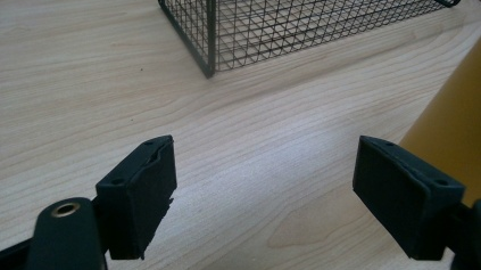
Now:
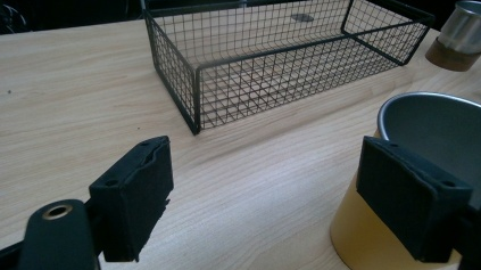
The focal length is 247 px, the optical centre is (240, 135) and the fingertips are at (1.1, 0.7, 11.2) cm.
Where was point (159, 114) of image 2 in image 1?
[166, 54]
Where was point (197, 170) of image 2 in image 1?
[212, 116]
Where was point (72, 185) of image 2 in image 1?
[64, 130]
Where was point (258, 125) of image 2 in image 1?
[283, 69]
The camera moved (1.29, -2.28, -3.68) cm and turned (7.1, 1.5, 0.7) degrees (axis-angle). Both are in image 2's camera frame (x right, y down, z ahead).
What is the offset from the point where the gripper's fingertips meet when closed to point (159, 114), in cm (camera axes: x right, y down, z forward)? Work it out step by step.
In image 1: (166, 54)
Lens distortion: small
Without the rotation = (166, 54) rotated by (-7.1, -1.5, -0.7) degrees = (161, 87)
Shift in y = 87 − 114 = -27 px
Pixels from centre = 87 − 135 = -48 px
Depth = (focal length × move down − pixels from centre × move ahead) ÷ shift = (247 × (-2.28) − (-48) × (-3.68)) ÷ (-27) = (-563.16 − 176.64) ÷ (-27) = -739.8 ÷ (-27) = 27.4 cm
Right of the camera = (x − centre x) × depth ÷ focal length = (159 − 240) × 27.4 ÷ 247 = -9.0 cm
Down from the camera = (y − centre y) × depth ÷ focal length = (114 − 135) × 27.4 ÷ 247 = -2.3 cm
From the fingertips = (right, down, depth) − fingertips = (-9.0, -2.3, 27.4) − (1.1, 0.7, 11.2) = (-10.1, -3.0, 16.2) cm
Is that point where the fingertips would close? no
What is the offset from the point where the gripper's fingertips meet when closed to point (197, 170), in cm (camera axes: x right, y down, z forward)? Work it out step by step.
In image 1: (212, 116)
Lens distortion: small
Without the rotation = (212, 116) rotated by (-7.1, -1.5, -0.7) degrees = (205, 147)
Shift in y = 147 − 170 = -23 px
Pixels from centre = 147 − 135 = 12 px
Depth = (focal length × move down − pixels from centre × move ahead) ÷ shift = (247 × (-2.28) − 12 × (-3.68)) ÷ (-23) = (-563.16 − (-44.16)) ÷ (-23) = -519 ÷ (-23) = 22.6 cm
Right of the camera = (x − centre x) × depth ÷ focal length = (197 − 240) × 22.6 ÷ 247 = -3.9 cm
Down from the camera = (y − centre y) × depth ÷ focal length = (170 − 135) × 22.6 ÷ 247 = 3.2 cm
From the fingertips = (right, down, depth) − fingertips = (-3.9, 3.2, 22.6) − (1.1, 0.7, 11.2) = (-5.0, 2.5, 11.4) cm
Is that point where the fingertips would close? no
